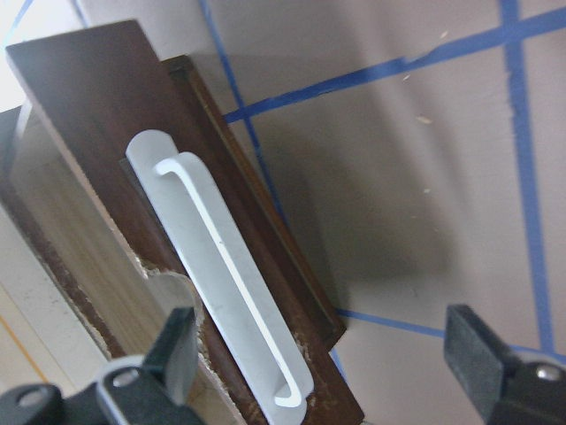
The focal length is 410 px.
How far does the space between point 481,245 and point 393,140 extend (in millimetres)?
100

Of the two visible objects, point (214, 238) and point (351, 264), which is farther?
point (351, 264)

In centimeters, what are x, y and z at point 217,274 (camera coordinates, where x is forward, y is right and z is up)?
(23.5, -4.1, -3.6)

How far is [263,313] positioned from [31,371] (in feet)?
0.609

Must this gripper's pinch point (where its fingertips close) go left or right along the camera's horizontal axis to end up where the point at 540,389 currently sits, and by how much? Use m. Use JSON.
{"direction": "right", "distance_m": 0.045}

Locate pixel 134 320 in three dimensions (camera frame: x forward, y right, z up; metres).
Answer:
(0.331, -0.124, -0.087)

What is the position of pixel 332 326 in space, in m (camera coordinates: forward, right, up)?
(0.449, 0.045, -0.125)

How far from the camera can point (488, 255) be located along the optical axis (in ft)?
0.987

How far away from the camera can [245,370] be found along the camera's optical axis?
0.789ft

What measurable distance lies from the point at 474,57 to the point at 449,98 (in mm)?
29

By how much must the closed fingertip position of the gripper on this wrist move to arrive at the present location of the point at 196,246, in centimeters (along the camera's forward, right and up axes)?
(7.2, -6.4, 1.9)

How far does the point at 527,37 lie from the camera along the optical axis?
217 mm

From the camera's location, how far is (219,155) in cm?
40.9

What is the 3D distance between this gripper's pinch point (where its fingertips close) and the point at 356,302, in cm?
28.1

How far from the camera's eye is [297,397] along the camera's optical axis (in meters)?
0.236

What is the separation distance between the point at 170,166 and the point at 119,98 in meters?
0.059

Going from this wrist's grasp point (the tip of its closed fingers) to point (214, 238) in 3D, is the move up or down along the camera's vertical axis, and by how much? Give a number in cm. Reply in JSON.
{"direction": "up", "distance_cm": 2.4}

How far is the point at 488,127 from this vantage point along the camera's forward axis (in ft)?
0.837

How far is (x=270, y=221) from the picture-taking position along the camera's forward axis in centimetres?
42.6

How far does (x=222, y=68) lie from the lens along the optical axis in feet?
1.259

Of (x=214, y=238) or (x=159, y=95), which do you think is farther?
(x=159, y=95)

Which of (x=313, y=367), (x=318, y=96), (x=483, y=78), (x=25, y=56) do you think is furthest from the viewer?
(x=318, y=96)

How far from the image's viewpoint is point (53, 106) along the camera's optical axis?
218mm

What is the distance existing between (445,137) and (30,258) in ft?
1.005

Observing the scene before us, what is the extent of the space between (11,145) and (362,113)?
0.861 ft

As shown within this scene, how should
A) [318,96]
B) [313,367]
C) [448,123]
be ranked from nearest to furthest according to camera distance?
[448,123], [313,367], [318,96]
